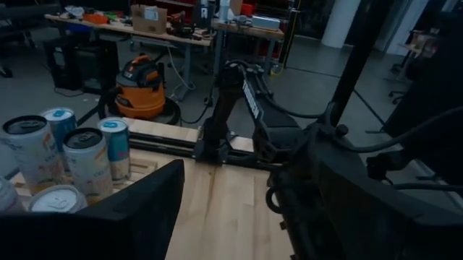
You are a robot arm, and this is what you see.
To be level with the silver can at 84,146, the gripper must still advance 22.2 centimetres.
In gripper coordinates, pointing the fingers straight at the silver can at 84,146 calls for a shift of 23.4 centimetres left and 8.4 centimetres down.
